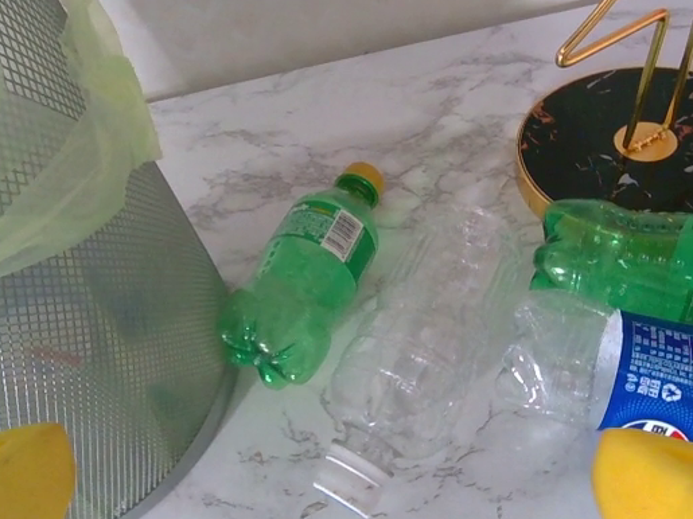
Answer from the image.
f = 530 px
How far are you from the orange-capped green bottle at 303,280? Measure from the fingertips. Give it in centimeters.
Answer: roughly 20.0 centimeters
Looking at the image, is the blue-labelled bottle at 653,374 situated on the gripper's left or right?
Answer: right
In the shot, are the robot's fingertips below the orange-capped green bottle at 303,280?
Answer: yes
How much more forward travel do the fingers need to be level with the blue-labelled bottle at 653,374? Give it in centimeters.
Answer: roughly 10.6 centimeters
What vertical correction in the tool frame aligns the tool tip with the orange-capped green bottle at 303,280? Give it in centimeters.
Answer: 6.5 centimeters down
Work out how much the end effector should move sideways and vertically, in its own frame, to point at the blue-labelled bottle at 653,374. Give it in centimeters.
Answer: 13.1 centimeters right and 6.4 centimeters down
